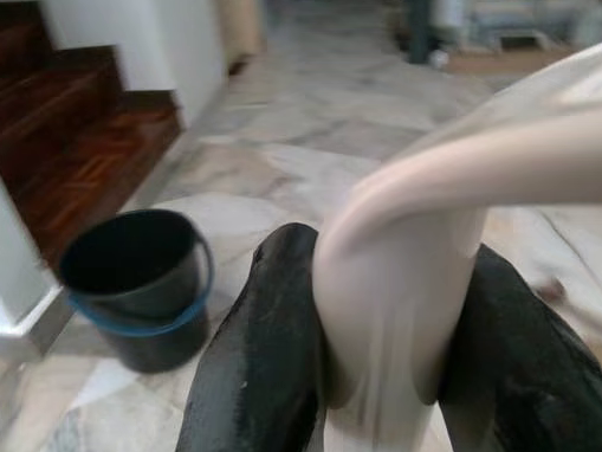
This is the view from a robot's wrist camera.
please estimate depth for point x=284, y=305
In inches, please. It's roughly 2.5 inches from the lens.
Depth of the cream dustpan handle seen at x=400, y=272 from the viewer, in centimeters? Estimated at 5.8 centimeters.
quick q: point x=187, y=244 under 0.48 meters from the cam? No
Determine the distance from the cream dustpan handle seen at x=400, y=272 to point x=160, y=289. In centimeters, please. Around 88.5 centimeters, point to point.
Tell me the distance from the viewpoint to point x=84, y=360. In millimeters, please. Looks like 1102 millimeters.
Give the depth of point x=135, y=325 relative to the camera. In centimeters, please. Point x=135, y=325 sits about 91.9 centimeters away.
